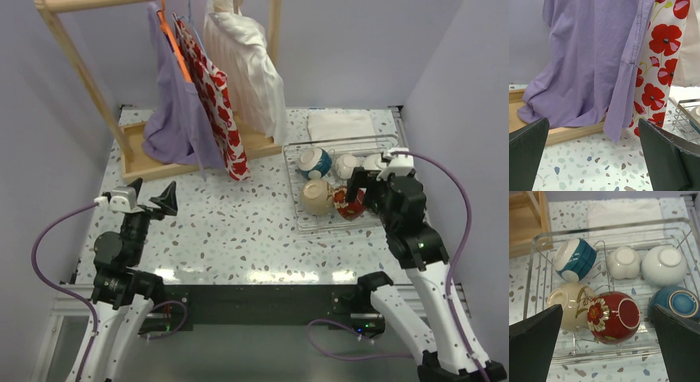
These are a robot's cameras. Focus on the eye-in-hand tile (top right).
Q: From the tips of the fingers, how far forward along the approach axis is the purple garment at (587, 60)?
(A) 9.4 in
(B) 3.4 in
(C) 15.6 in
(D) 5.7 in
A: (A)
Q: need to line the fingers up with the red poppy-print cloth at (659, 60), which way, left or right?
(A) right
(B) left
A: (A)
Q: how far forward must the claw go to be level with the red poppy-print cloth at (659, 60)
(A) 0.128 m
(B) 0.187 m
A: (B)
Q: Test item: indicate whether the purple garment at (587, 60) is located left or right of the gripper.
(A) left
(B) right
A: (A)
